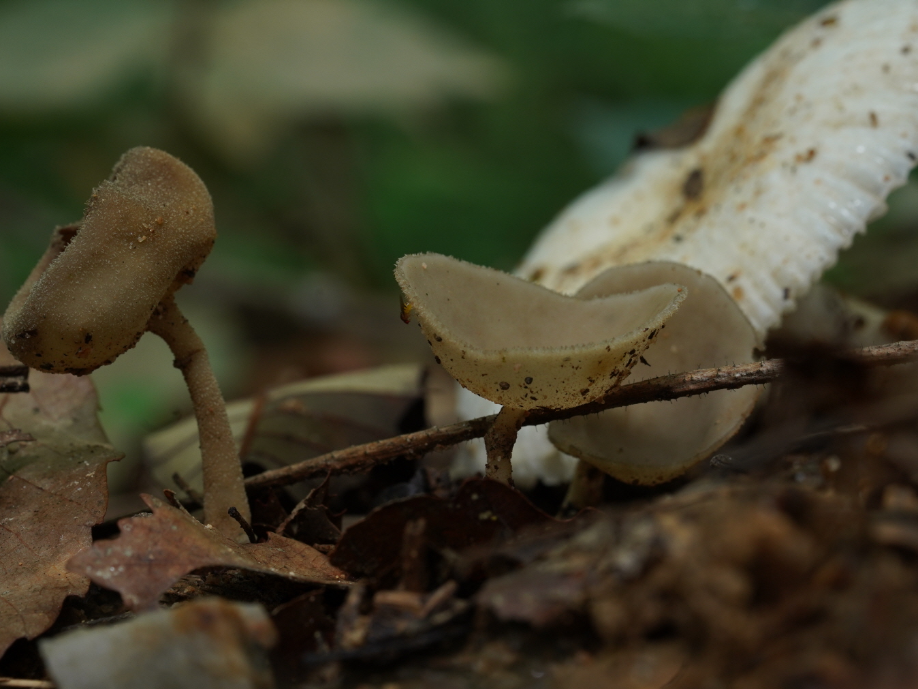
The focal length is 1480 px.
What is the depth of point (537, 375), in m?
0.143
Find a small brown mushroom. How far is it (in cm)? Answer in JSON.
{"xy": [133, 297], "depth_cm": 14.5}
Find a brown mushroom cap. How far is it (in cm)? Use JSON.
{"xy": [530, 332], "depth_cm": 15.8}
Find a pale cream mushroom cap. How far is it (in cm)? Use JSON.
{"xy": [782, 158], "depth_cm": 19.0}
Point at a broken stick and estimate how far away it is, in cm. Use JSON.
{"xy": [543, 416], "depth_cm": 15.5}
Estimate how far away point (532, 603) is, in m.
0.125
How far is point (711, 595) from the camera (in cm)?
11.2
